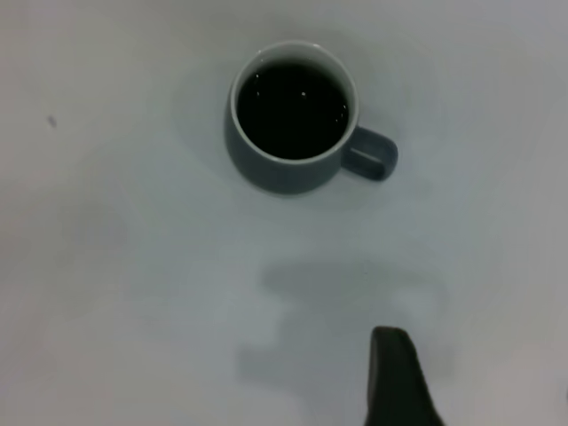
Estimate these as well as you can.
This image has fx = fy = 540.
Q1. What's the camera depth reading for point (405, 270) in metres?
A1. Looks like 0.421 m.

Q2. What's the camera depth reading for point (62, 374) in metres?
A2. Looks like 0.389 m.

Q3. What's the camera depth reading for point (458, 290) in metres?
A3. Looks like 0.422 m.

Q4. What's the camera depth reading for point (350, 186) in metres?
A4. Looks like 0.428 m.

